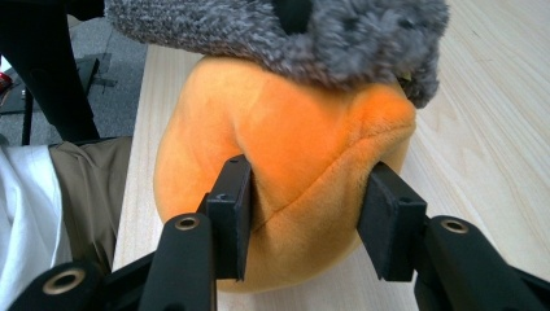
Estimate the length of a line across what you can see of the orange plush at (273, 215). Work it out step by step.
Physical size ~ 7.3 cm
Endpoints: (262, 289), (295, 83)
Apparent size = sqrt((295 - 262)**2 + (289 - 83)**2) = 209 px
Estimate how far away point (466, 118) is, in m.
0.232
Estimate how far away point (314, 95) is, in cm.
9.9
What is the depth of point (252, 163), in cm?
8.7
